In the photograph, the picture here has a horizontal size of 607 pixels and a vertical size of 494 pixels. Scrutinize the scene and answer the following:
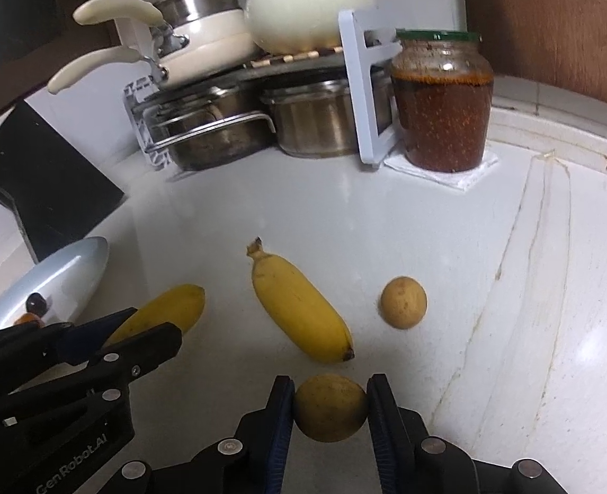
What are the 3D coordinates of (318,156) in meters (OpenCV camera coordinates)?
(0.017, -0.110, 0.387)

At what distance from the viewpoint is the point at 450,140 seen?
27.8 cm

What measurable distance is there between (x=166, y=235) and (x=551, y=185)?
405 mm

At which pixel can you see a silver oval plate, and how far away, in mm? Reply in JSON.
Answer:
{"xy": [71, 265], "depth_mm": 323}

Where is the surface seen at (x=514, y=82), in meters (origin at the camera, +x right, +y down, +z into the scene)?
(0.254, -0.222, 0.312)

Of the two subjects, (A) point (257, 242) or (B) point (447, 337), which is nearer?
(B) point (447, 337)

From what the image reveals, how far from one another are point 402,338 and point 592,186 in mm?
299

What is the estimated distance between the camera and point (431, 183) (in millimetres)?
296

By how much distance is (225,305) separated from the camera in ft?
0.72

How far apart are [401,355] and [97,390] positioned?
0.14 metres

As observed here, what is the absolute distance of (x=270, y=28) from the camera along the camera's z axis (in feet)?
1.02

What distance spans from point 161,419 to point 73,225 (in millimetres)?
364

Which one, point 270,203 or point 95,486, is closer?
point 95,486

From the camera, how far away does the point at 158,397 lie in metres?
0.17

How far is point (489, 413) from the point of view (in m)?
0.12

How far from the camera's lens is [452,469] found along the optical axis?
0.187 feet

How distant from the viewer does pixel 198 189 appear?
0.41 meters

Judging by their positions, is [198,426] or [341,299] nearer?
[198,426]

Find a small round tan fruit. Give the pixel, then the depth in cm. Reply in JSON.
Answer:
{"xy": [330, 415], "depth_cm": 9.6}
